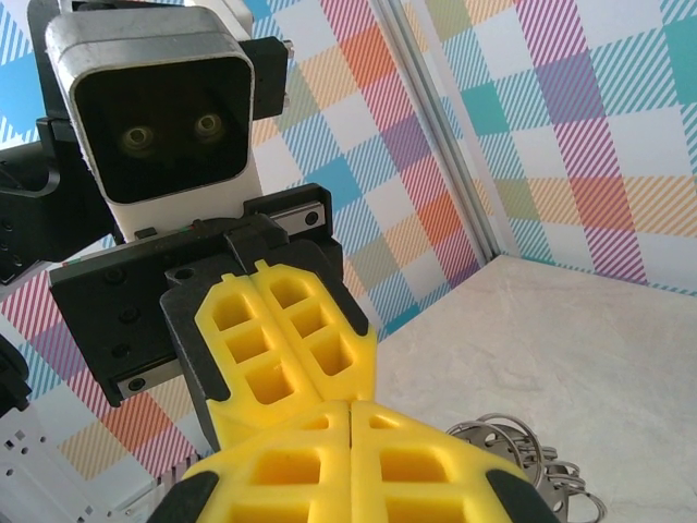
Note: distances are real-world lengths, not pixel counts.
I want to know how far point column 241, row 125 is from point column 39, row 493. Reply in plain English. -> The distance separating point column 241, row 125 and point column 39, row 493 is roughly 43.9 cm.
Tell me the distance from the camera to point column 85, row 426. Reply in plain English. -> The z-distance from the camera to point column 85, row 426 is 71.9 cm.
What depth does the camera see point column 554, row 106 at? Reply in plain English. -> From where the picture was taken, point column 554, row 106 is about 61.2 cm away.
